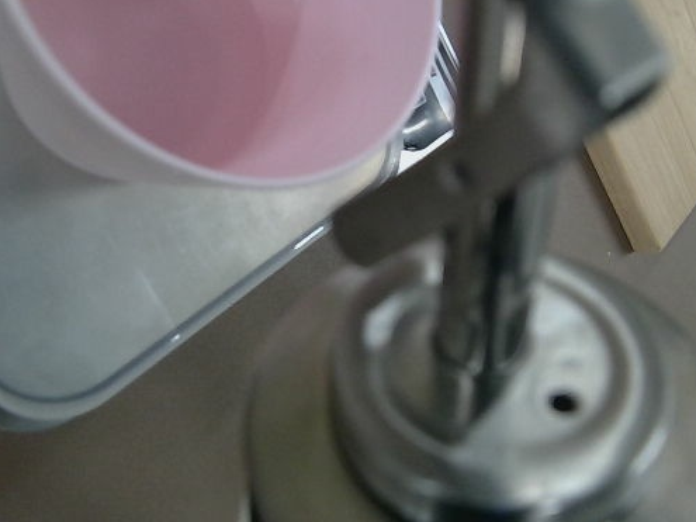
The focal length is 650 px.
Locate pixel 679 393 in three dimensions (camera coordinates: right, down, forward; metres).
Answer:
(0.061, 0.024, 0.118)

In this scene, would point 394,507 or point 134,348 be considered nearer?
point 394,507

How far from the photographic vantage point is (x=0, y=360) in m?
0.161

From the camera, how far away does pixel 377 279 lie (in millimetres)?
138

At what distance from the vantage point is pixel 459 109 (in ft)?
0.296

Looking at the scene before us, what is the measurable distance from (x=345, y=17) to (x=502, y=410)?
0.086 meters

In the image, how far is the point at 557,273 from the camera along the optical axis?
0.440ft

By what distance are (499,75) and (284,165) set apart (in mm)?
52

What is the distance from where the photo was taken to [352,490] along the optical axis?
11.4cm

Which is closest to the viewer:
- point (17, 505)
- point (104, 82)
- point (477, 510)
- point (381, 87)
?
point (477, 510)

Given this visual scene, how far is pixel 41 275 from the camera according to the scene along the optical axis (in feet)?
0.539

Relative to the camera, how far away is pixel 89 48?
16.1cm

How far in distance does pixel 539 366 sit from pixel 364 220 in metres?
0.044

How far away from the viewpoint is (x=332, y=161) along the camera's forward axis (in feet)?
0.372

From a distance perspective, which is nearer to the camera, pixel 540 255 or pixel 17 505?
pixel 540 255

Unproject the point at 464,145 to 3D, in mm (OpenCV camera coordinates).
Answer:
(16, -16, 89)

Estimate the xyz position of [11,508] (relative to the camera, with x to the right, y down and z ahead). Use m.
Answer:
(-0.097, 0.072, 0.196)

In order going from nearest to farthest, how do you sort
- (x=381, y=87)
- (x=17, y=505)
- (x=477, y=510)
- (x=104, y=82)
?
(x=477, y=510), (x=381, y=87), (x=104, y=82), (x=17, y=505)

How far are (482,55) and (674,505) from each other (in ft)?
0.262

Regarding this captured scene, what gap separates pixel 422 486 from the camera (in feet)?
0.352

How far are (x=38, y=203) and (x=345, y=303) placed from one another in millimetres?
83

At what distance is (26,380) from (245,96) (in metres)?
0.088

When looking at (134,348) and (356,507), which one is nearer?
(356,507)
